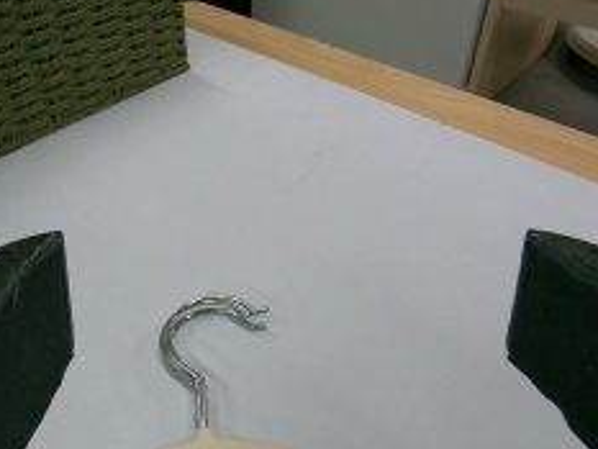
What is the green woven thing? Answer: It looks like a basket, only partly in view.
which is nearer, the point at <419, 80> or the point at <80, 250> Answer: The point at <80, 250>
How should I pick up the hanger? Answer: Close the gripper gently around the metal neck just below the curve of the hook, then lift.
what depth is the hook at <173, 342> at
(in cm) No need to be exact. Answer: 28 cm
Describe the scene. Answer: A white surface with a light wood edge fills most of the view, with shiny metal hanger hooks near the bottom. Part of a green woven basket stands at the upper left. Two dark gripper fingers show at the left and right edges.
